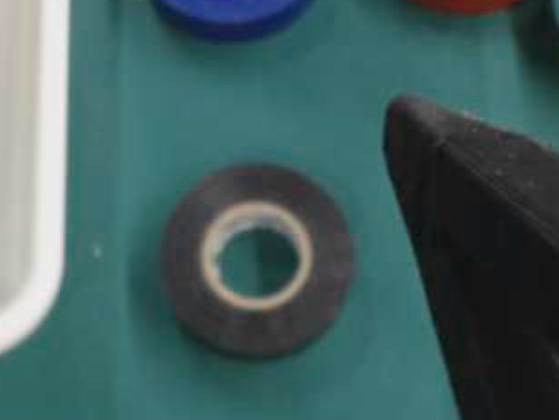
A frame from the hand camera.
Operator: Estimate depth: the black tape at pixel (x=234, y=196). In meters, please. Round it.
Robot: about 0.40m
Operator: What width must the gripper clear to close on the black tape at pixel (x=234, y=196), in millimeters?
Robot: about 65mm
